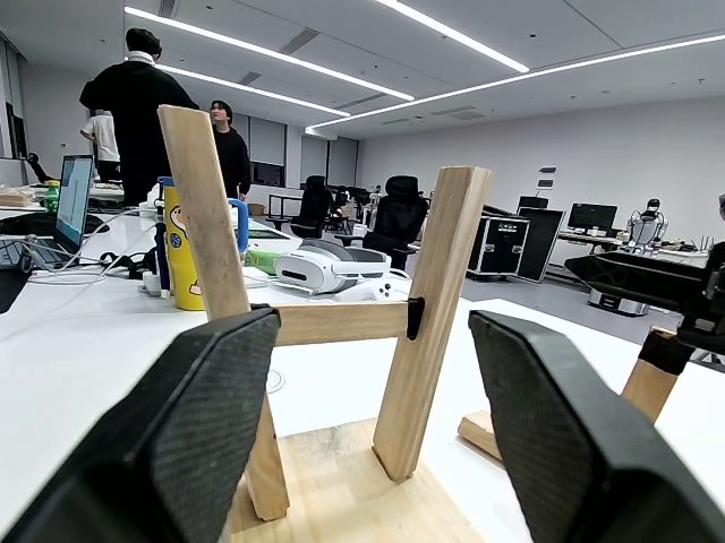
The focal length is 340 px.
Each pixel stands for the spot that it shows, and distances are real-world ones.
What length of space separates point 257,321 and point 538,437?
0.07 metres

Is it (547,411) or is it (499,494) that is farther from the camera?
(499,494)

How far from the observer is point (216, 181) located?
15.6cm

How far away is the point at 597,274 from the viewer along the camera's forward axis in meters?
0.23

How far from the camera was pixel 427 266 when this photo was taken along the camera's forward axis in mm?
234

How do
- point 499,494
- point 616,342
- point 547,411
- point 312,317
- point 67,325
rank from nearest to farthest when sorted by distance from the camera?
point 547,411
point 312,317
point 499,494
point 67,325
point 616,342

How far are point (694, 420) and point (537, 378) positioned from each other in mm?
490

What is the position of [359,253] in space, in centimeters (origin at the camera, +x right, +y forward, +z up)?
(-2.6, 89.0, 10.9)

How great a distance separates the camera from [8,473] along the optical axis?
0.753ft

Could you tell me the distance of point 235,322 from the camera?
0.08 m

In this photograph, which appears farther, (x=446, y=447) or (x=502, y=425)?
(x=446, y=447)

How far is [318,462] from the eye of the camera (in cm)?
24.2

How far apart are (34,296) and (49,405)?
38.0 cm

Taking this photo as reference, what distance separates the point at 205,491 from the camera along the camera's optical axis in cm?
6.2

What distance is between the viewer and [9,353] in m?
0.38

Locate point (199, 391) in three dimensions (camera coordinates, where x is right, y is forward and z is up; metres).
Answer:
(-0.030, 0.061, -0.017)

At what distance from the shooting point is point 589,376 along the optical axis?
6.2 cm

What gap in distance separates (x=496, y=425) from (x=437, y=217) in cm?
17.1

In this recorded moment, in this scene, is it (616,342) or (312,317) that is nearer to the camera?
(312,317)

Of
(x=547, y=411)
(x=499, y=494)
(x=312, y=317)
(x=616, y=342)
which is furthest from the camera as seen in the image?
(x=616, y=342)

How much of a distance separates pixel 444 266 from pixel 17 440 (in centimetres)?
34.9

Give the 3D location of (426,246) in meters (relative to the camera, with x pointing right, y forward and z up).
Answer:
(0.039, 0.237, 0.035)
